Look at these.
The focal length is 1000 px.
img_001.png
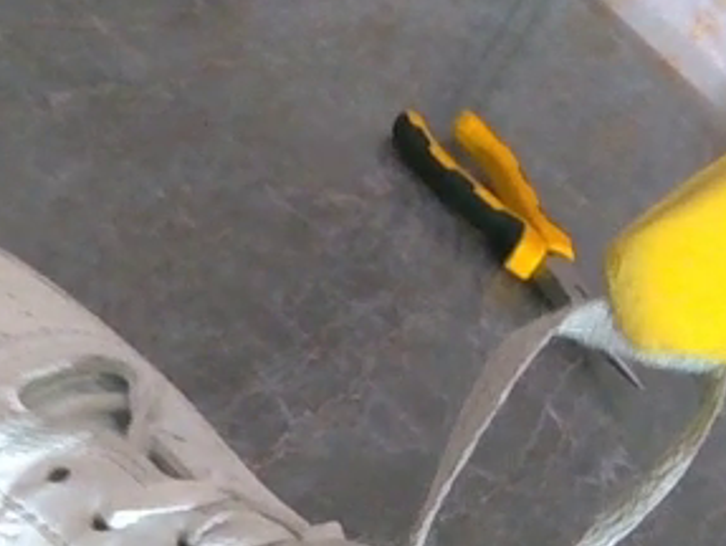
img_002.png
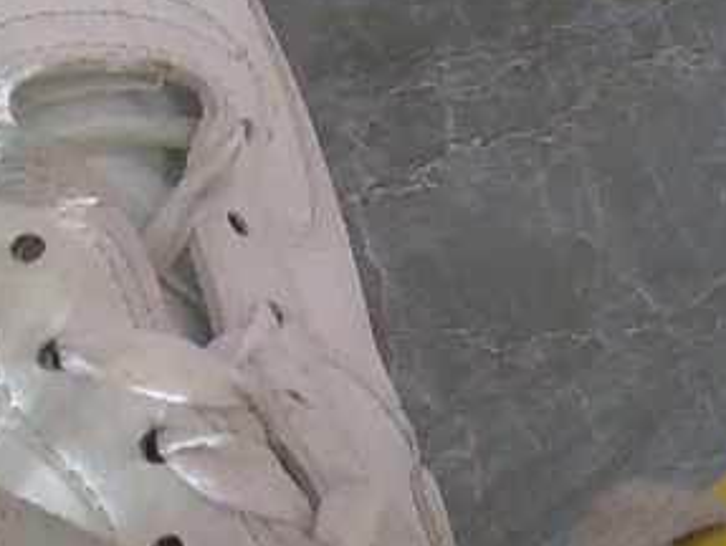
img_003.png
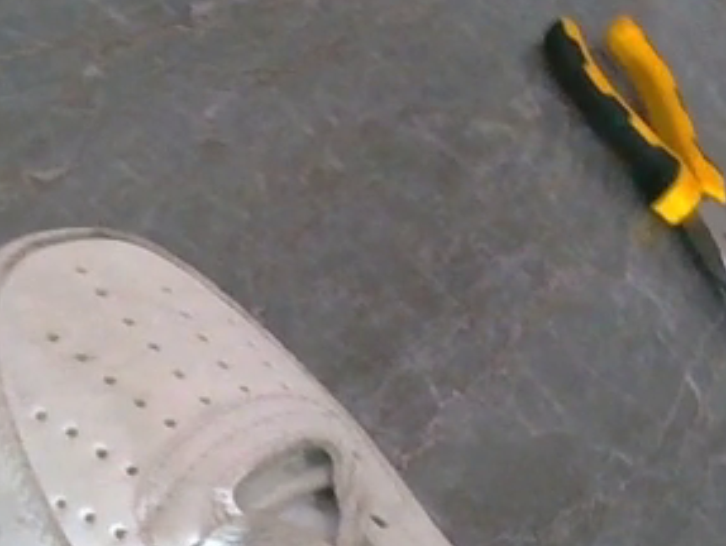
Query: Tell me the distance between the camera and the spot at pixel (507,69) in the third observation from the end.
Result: 23.2in.
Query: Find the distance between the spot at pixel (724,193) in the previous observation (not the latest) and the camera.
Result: Approximately 11.4in.
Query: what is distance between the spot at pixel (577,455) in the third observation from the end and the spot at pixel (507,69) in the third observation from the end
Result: Around 11.4in, point to point.
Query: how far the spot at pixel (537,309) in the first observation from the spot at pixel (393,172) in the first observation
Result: Roughly 3.4in in a straight line.
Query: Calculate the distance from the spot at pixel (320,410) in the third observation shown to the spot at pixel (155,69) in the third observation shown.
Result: Close to 6.3in.
